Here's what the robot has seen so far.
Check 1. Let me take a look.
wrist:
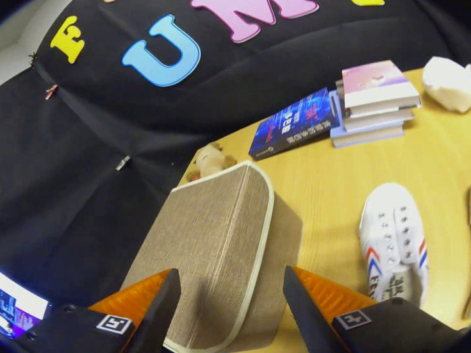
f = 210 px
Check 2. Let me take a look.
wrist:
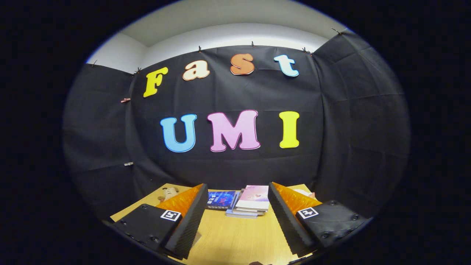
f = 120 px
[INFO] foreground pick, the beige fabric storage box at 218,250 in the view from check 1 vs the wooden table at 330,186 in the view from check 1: the beige fabric storage box
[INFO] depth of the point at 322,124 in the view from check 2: 84.9 centimeters
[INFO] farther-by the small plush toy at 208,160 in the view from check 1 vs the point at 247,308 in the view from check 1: 48.1 centimeters
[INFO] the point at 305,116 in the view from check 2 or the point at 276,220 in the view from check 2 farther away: the point at 305,116 in the view from check 2
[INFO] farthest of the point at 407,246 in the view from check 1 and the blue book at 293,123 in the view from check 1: the blue book at 293,123 in the view from check 1
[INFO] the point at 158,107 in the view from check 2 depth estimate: 89.7 centimeters
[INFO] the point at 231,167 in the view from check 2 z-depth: 88.3 centimeters
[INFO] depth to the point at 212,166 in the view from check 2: 89.0 centimeters
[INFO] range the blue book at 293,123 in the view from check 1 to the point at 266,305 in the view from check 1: 47.0 centimeters
